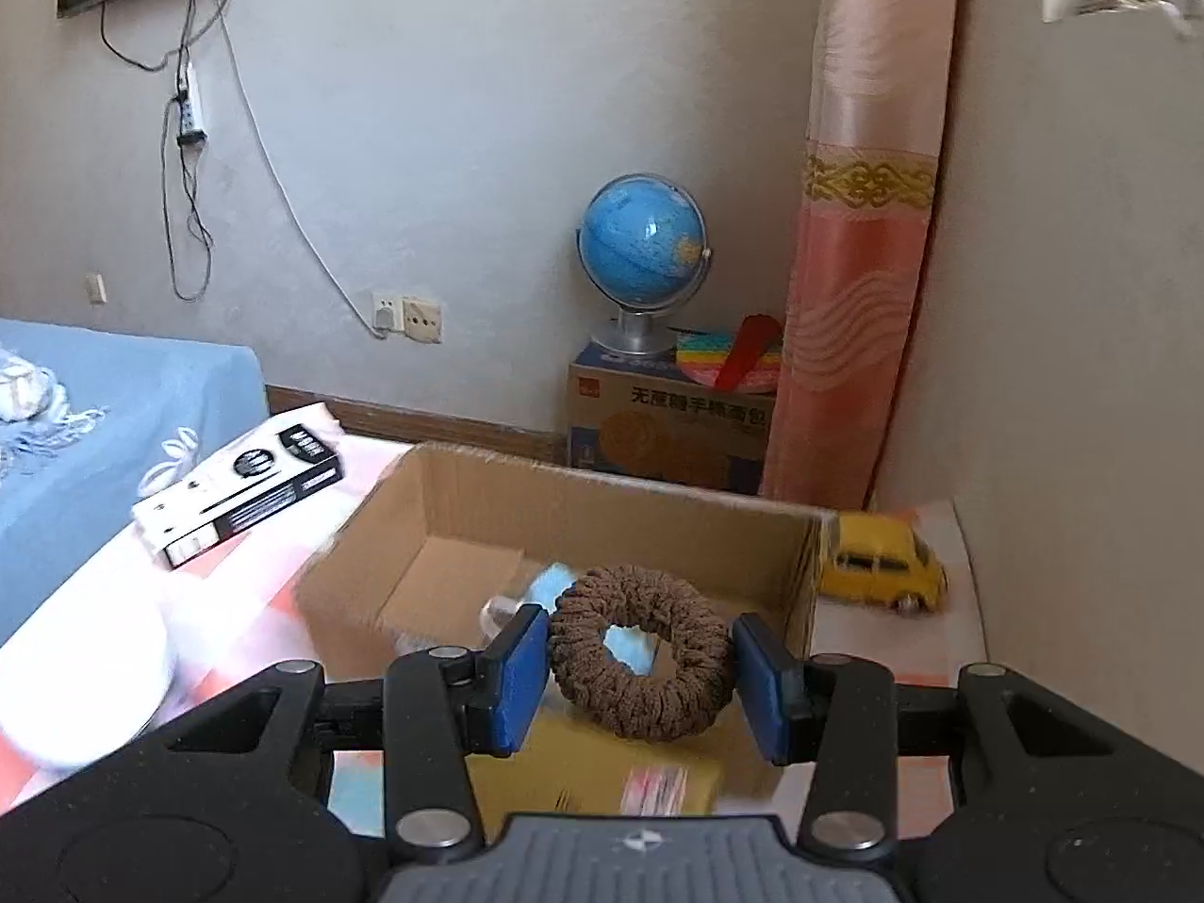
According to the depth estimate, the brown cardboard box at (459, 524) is 40.9 cm from the camera.
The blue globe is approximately 19.6 cm in width.
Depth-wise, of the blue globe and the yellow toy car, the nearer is the yellow toy car.
